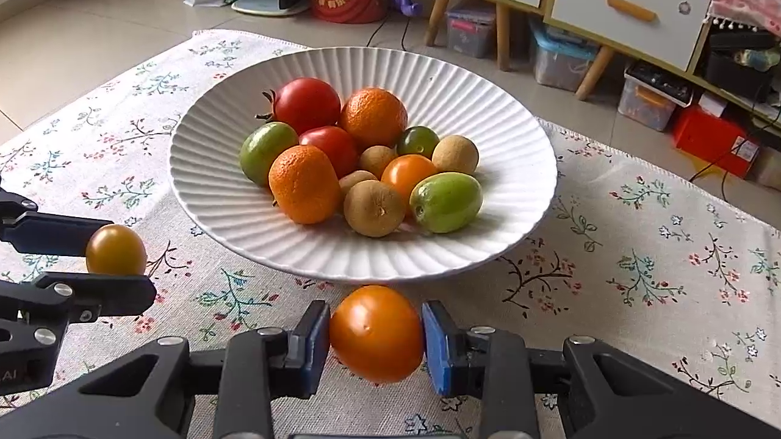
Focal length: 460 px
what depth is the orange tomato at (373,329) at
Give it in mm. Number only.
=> 122
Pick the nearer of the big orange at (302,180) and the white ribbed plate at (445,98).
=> big orange
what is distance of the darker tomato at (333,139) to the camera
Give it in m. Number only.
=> 0.232
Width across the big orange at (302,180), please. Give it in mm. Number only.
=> 29
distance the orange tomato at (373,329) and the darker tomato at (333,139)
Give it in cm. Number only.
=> 13.1
